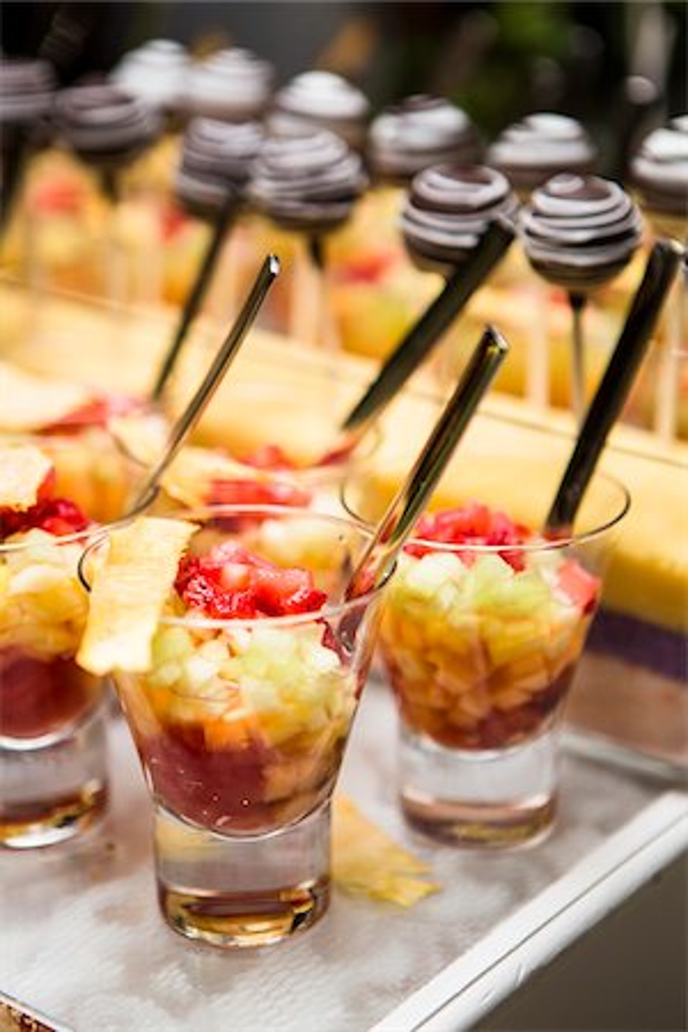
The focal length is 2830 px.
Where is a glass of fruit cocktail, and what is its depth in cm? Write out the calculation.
Location: (237, 705)
Edges: (228, 507), (251, 943)
Apparent size = √((251 − 228)² + (943 − 507)²) = 437 px
Physical size ≈ 9.6 cm
Depth = focal length × physical size ÷ apparent size = 2830 × 9.6 ÷ 437 = 62.2 cm
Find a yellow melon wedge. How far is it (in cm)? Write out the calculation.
Location: (131, 595)
Edges: (99, 673), (161, 519)
Apparent size = √((161 − 99)² + (673 − 519)²) = 166 px
Physical size ≈ 3.6 cm
Depth = focal length × physical size ÷ apparent size = 2830 × 3.6 ÷ 166 = 61.4 cm
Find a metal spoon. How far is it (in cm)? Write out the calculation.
Location: (427, 466)
Edges: (349, 599), (501, 335)
Apparent size = √((501 − 349)² + (599 − 335)²) = 305 px
Physical size ≈ 6.7 cm
Depth = focal length × physical size ÷ apparent size = 2830 × 6.7 ÷ 305 = 62.2 cm
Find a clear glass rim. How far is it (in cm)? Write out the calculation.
Location: (255, 620)
Edges: (81, 558), (391, 574)
Apparent size = √((391 − 81)² + (574 − 558)²) = 310 px
Physical size ≈ 6.7 cm
Depth = focal length × physical size ÷ apparent size = 2830 × 6.7 ÷ 310 = 61.2 cm
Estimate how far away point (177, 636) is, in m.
0.606
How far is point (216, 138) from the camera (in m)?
0.876
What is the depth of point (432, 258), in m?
0.758
